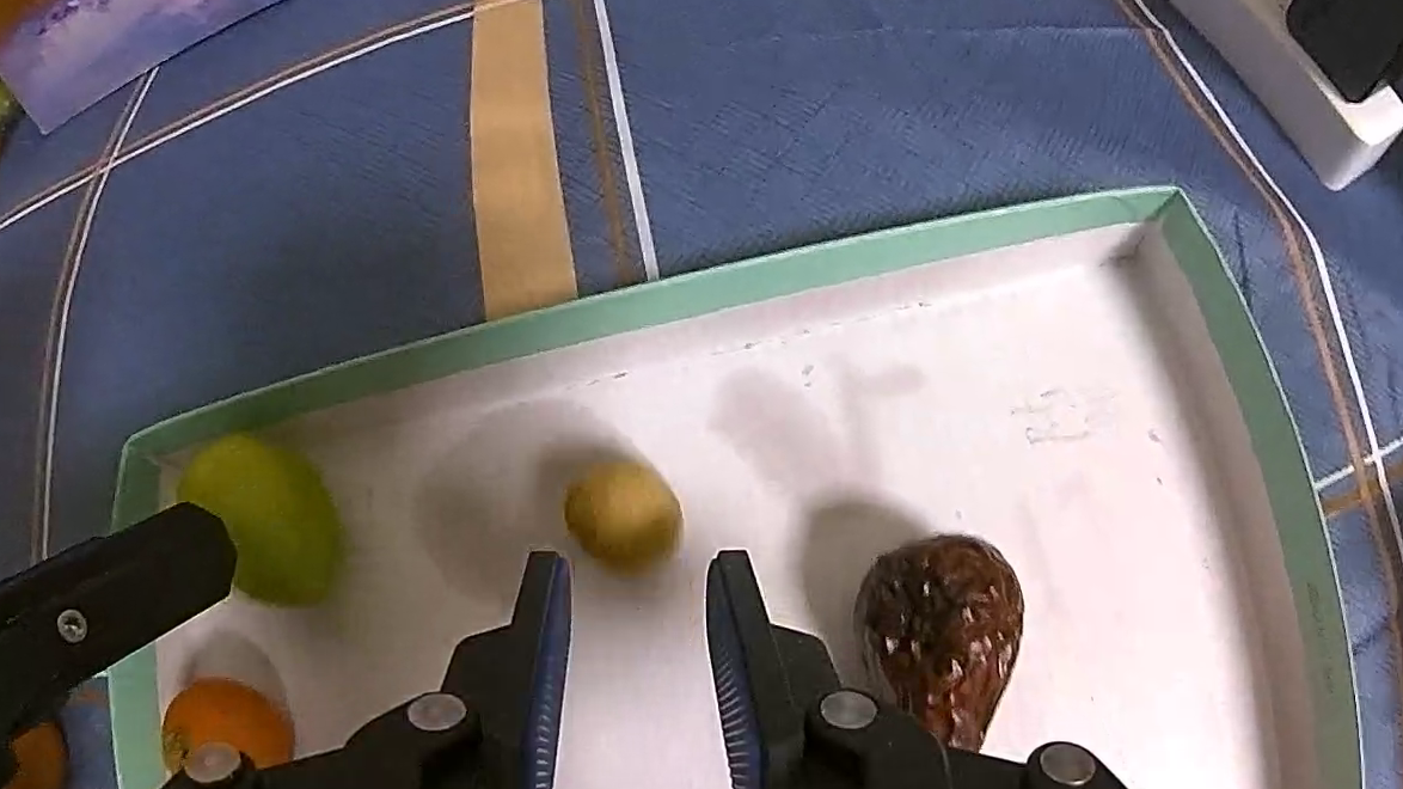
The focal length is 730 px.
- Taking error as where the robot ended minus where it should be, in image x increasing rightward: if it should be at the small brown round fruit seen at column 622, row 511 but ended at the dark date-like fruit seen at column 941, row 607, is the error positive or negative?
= positive
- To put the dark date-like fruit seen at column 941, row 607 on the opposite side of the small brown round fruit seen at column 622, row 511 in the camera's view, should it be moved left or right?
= left
